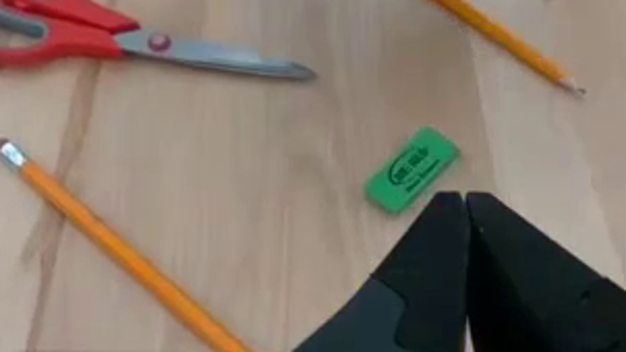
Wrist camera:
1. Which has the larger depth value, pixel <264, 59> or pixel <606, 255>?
The farther one is pixel <264, 59>.
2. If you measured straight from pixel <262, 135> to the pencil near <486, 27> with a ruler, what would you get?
I'd say 5.3 inches.
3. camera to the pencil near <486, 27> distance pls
I'd say 13.6 inches.
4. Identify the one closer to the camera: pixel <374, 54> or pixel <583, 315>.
Pixel <583, 315> is nearer the lens.
